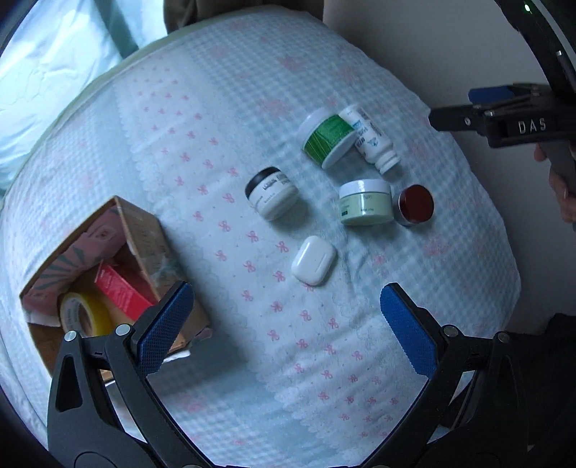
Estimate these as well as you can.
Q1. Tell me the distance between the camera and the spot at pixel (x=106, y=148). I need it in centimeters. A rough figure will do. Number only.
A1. 29

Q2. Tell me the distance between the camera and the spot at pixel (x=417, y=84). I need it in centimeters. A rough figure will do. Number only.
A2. 45

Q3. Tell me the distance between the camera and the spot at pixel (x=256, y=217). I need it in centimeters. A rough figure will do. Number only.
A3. 29

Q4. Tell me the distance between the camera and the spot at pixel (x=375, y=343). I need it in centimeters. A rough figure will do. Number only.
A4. 25

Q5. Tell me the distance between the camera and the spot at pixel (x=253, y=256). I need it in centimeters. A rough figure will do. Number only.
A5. 27

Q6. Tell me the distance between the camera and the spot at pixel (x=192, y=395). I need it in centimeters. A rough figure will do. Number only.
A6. 22

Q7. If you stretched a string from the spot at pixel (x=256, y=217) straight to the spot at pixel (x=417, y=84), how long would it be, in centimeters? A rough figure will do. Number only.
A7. 57

